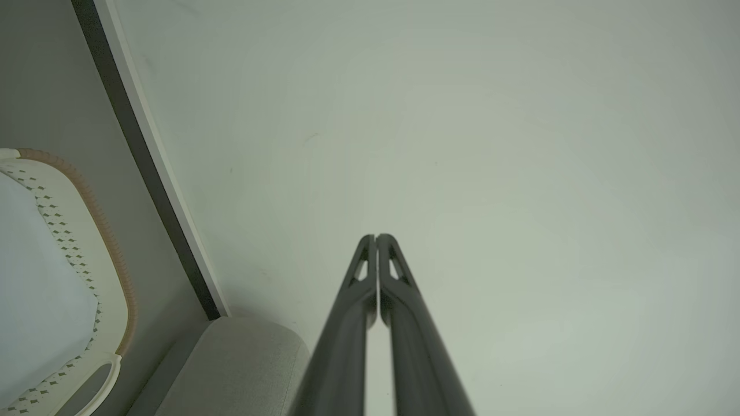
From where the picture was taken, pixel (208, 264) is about 721 mm away.
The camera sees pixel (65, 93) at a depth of 426 mm.
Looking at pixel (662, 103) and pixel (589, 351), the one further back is pixel (589, 351).
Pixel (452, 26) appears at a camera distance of 442 mm.
